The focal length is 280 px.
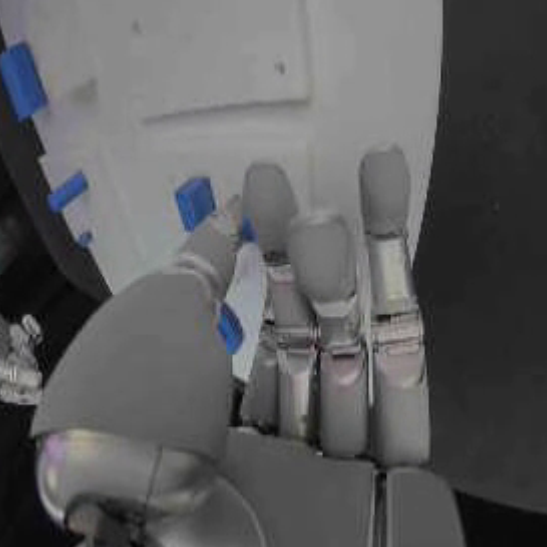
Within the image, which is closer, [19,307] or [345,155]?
[345,155]

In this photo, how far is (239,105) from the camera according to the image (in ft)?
0.40

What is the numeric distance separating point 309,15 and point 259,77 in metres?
0.03

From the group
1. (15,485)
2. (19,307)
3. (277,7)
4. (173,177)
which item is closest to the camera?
(277,7)

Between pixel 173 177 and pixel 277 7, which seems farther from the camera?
pixel 173 177

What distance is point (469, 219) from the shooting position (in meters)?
0.10

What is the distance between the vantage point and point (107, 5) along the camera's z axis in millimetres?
106

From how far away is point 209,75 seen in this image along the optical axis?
0.358ft

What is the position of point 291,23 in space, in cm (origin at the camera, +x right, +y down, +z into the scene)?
(0.9, -7.4, 8.5)

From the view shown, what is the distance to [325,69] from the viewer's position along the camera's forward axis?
96 millimetres

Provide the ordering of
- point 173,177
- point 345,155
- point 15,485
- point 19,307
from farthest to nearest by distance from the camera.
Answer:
1. point 19,307
2. point 15,485
3. point 173,177
4. point 345,155

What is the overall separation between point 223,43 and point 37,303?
142.3cm

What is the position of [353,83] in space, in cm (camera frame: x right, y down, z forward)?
(3.3, -5.9, 9.5)

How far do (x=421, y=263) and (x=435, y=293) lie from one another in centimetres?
1.7

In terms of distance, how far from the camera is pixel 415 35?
0.08 metres

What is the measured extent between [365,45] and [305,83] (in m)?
0.03

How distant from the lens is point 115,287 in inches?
13.07

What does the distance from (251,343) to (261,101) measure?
16.4 centimetres

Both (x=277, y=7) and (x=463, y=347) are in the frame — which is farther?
(x=463, y=347)

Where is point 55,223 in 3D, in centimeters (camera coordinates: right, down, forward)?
(-38.1, -7.3, 37.0)

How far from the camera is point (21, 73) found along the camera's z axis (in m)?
0.15

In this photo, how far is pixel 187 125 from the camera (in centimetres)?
13.9

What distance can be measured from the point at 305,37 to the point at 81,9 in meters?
0.15
